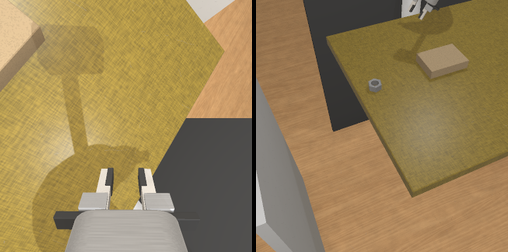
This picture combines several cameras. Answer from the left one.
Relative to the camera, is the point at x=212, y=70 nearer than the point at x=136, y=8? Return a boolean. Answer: False
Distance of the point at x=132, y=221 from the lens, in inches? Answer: 3.6
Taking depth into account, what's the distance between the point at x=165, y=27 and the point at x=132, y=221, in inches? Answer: 10.1
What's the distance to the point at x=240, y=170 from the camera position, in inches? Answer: 13.6
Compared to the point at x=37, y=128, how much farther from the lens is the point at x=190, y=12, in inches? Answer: 2.7
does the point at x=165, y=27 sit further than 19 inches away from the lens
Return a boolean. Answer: False
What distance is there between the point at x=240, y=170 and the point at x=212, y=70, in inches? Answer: 10.3
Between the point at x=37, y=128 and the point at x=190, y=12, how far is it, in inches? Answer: 11.6
